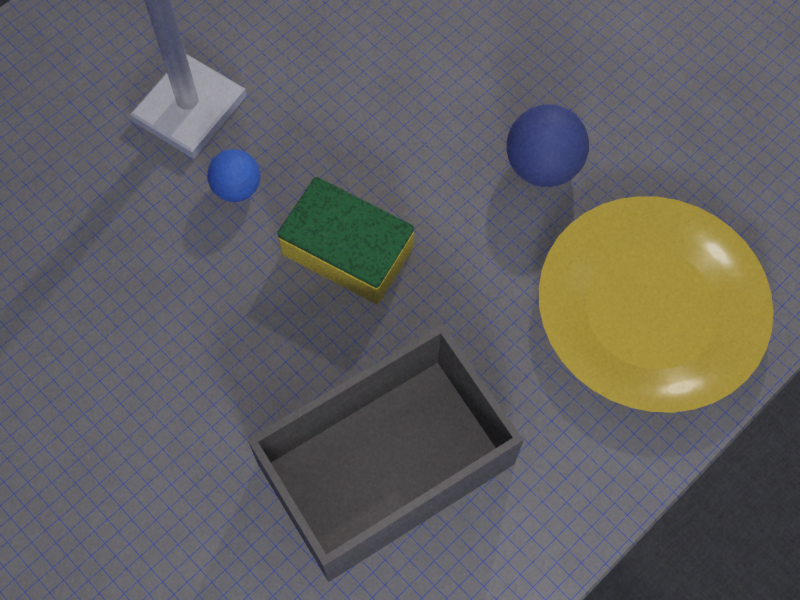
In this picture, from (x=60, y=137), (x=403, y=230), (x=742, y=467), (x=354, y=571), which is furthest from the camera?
(x=742, y=467)

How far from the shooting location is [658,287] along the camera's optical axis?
0.930m

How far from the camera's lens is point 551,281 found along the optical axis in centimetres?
91.8

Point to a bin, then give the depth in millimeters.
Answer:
(386, 450), 878 millimeters

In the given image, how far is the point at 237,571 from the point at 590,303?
1.119ft

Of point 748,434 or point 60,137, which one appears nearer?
point 60,137

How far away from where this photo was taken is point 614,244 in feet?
3.087

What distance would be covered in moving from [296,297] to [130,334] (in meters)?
0.133

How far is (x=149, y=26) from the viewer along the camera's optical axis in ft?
3.373

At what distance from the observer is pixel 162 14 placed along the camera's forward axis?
2.816ft

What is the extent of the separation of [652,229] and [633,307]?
69mm

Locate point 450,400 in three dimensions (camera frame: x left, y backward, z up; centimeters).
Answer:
(-3.9, -89.4, -7.7)

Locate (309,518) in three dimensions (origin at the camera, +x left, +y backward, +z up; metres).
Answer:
(0.067, -0.858, -0.161)

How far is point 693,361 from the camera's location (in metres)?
0.905

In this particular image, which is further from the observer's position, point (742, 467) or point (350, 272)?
point (742, 467)

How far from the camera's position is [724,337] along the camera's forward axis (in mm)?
910

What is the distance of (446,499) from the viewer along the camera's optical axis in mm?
837

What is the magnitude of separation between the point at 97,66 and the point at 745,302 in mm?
580
